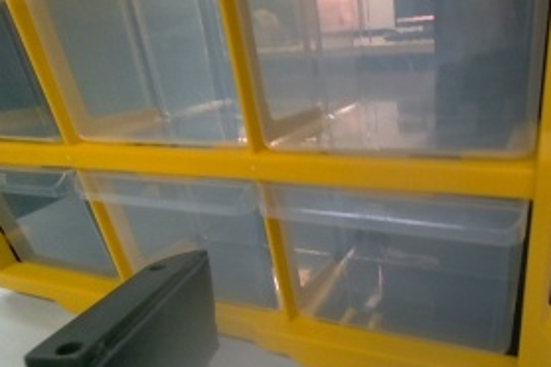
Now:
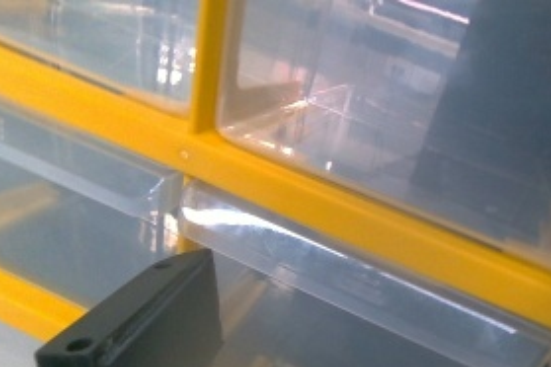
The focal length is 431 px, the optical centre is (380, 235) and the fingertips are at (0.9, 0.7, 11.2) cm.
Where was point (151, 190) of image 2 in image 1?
[241, 197]
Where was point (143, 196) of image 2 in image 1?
[238, 202]
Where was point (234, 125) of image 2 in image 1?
[276, 141]
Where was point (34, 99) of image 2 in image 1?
[168, 169]
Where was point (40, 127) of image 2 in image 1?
[176, 183]
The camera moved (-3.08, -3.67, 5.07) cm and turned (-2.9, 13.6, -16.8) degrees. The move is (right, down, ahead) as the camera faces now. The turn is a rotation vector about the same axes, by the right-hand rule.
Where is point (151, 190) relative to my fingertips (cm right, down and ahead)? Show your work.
Same point in image 1: (241, 197)
Lens distortion: small
With the camera's turn undone = (241, 197) rotated by (2.9, -13.6, 16.8) degrees = (139, 110)
Shift in y = 110 - 190 = -80 px
Pixels from centre = 110 - 235 = -125 px
Depth = (focal length * move down - pixels from centre * move ahead) / shift = (431 * (-3.67) - (-125) * 5.07) / (-80) = (-1581.77 - (-633.75)) / (-80) = -948.02 / (-80) = 11.9 cm
Right of the camera = (x - centre x) * depth / focal length = (151 - 380) * 11.9 / 431 = -6.3 cm
Down from the camera = (y - centre y) * depth / focal length = (190 - 235) * 11.9 / 431 = -1.2 cm
From the fingertips = (right, down, depth) - fingertips = (-6.3, -1.2, 11.9) - (0.9, 0.7, 11.2) = (-7.2, -1.9, 0.7) cm
Between the fingers? no
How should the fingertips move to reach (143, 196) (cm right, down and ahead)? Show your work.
Same point in image 1: (238, 202)
Lens distortion: small
With the camera's turn undone = (238, 202) rotated by (2.9, -13.6, 16.8) degrees = (134, 114)
Shift in y = 114 - 196 = -82 px
Pixels from centre = 114 - 235 = -121 px
Depth = (focal length * move down - pixels from centre * move ahead) / shift = (431 * (-3.67) - (-121) * 5.07) / (-82) = (-1581.77 - (-613.47)) / (-82) = -968.3 / (-82) = 11.8 cm
Right of the camera = (x - centre x) * depth / focal length = (143 - 380) * 11.8 / 431 = -6.5 cm
Down from the camera = (y - centre y) * depth / focal length = (196 - 235) * 11.8 / 431 = -1.1 cm
From the fingertips = (right, down, depth) - fingertips = (-6.5, -1.1, 11.8) - (0.9, 0.7, 11.2) = (-7.4, -1.8, 0.6) cm
Between the fingers? no
